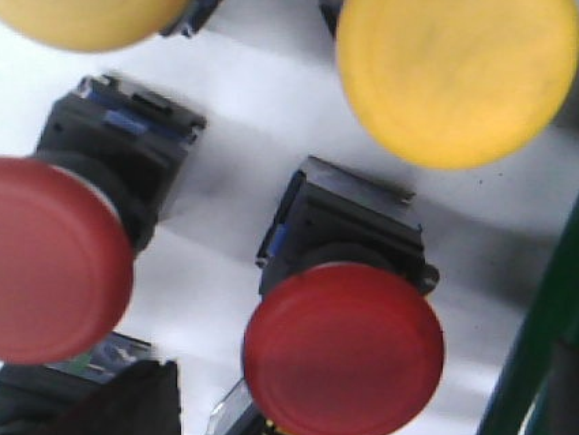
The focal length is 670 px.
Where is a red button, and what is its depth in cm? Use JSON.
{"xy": [27, 251], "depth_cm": 11.2}
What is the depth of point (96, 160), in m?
0.138
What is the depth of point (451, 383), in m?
0.214
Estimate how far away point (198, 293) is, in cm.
19.9
